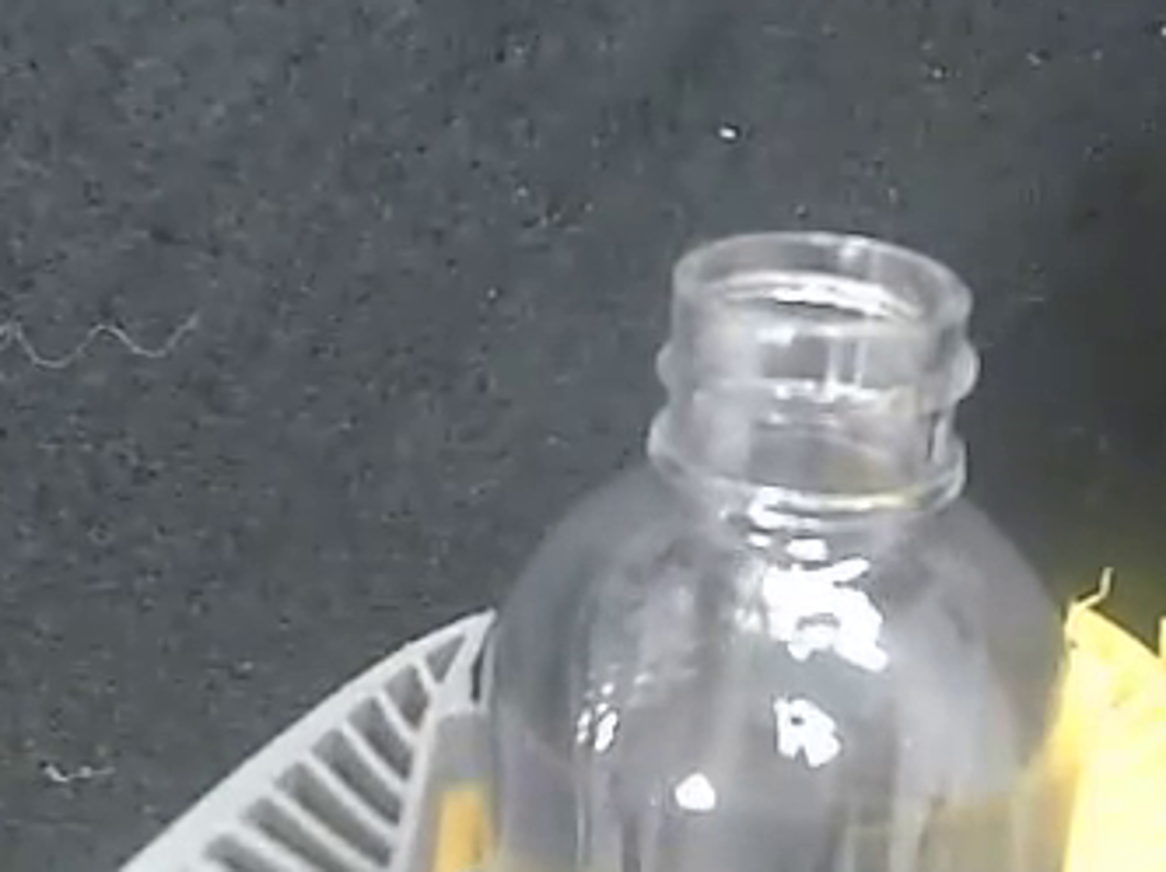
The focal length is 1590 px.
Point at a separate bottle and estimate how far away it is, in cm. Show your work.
Pixel: (782, 789)
Endpoints: (490, 762), (1054, 771)
Apparent size = sqrt((1054 - 490)^2 + (771 - 762)^2) = 564 px
Actual size: about 4.0 cm
Depth = focal length * actual size / apparent size = 1590 * 4.0 / 564 = 11.3 cm
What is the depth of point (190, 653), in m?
0.19
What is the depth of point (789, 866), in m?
0.11
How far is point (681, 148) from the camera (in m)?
0.17
